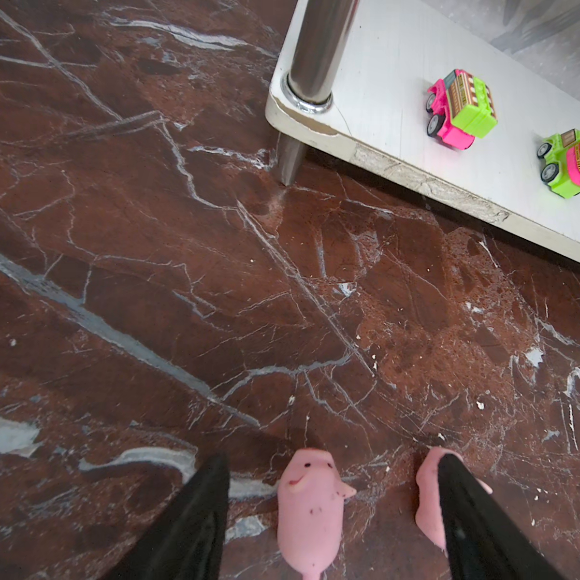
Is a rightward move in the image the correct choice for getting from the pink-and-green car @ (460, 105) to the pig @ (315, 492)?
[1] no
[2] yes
1
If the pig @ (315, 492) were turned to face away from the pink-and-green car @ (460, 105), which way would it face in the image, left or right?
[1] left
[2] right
1
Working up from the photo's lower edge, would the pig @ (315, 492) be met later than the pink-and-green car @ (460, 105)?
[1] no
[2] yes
1
